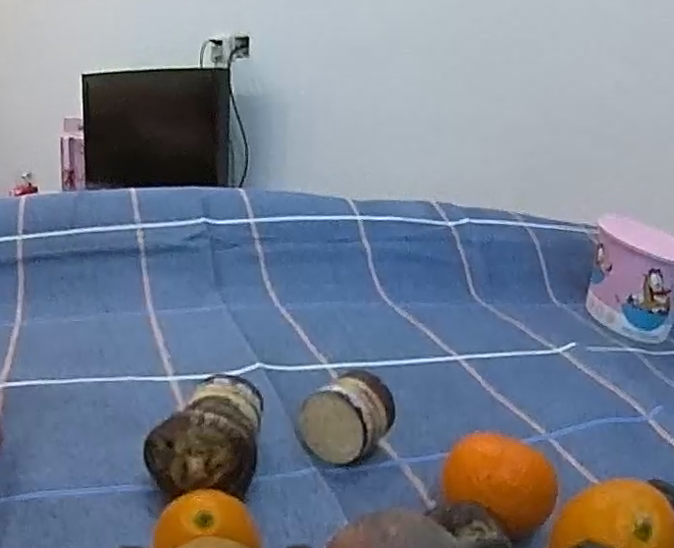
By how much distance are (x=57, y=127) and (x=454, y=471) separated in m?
2.791

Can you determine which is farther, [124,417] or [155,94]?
[155,94]

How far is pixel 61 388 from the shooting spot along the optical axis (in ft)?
0.908

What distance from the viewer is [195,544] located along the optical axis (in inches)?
4.10

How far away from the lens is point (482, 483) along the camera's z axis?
0.204 metres

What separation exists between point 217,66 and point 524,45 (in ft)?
3.172

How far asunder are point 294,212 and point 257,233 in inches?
1.54

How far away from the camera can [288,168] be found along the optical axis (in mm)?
1716

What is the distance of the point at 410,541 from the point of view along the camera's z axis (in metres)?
0.145

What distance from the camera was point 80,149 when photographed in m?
2.201

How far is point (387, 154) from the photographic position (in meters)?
1.496

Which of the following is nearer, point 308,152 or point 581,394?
point 581,394

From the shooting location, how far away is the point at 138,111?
187.1 cm

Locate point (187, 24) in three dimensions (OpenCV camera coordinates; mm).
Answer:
(-451, -864, 1870)

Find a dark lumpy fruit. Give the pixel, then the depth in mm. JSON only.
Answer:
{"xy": [198, 455], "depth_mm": 200}

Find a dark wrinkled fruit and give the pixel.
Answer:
(476, 543)

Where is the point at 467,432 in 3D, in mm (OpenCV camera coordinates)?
(67, 76, 290)

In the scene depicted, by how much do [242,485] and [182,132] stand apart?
5.521ft

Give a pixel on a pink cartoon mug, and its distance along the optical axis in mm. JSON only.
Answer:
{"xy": [640, 278], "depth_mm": 466}

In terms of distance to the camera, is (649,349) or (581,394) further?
(649,349)
